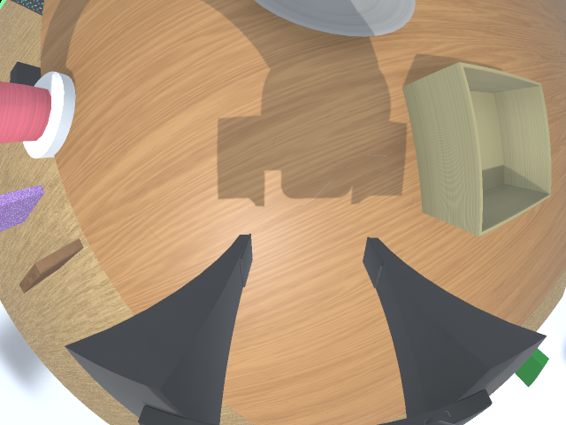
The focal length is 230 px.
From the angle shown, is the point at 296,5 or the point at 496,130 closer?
the point at 296,5

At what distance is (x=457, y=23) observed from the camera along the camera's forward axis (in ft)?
0.435

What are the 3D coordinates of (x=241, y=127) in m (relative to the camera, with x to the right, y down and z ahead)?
(-0.030, -0.062, 0.156)

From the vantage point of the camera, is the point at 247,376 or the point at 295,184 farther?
the point at 247,376

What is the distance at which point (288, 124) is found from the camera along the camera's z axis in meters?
0.157

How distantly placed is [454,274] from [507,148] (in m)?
0.160

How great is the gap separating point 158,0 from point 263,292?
0.289 metres

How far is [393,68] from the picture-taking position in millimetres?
148

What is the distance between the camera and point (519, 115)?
0.409 ft

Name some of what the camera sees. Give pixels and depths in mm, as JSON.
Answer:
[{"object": "bin", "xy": [500, 145], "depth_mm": 163}]

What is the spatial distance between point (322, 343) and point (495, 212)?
8.08 inches

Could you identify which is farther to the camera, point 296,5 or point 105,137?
point 105,137

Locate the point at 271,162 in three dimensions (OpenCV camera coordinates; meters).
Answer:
(-0.009, -0.036, 0.163)

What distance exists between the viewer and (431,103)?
0.411 feet

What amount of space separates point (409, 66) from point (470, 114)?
8.8cm

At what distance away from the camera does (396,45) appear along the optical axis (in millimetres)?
143

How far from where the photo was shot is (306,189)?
0.169m

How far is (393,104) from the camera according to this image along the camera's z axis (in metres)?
0.156
